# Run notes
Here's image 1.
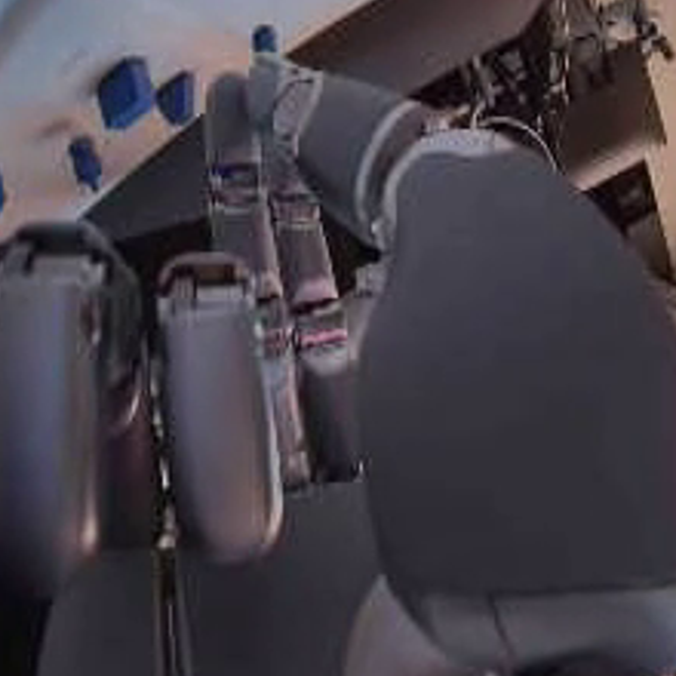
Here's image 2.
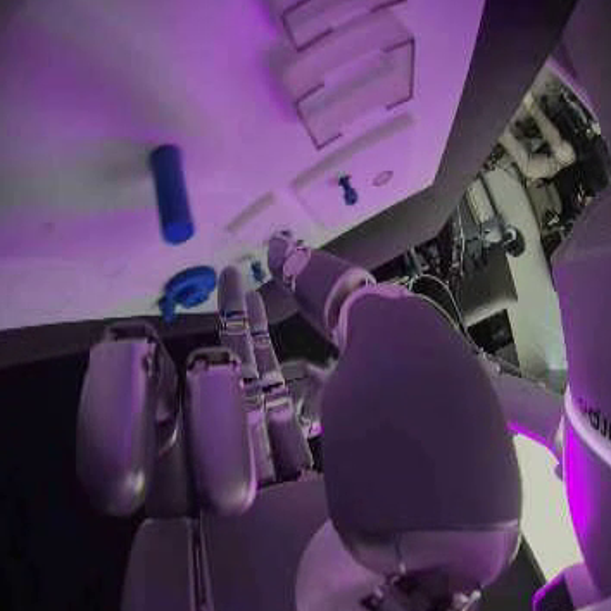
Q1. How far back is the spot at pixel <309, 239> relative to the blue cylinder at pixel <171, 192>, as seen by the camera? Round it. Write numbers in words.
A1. Twenty centimetres

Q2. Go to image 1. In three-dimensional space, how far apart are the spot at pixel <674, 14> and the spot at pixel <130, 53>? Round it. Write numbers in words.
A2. Three hundred forty-one centimetres

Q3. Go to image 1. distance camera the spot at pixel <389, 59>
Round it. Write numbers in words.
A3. Thirty-seven centimetres

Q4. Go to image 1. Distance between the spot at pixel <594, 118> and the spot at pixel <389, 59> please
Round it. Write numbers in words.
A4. One hundred twenty-nine centimetres

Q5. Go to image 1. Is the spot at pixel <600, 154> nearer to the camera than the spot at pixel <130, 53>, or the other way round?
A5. The spot at pixel <130, 53>

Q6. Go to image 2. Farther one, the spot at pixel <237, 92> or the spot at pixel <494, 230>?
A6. The spot at pixel <494, 230>

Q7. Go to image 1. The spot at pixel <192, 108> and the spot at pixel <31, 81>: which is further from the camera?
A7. The spot at pixel <192, 108>

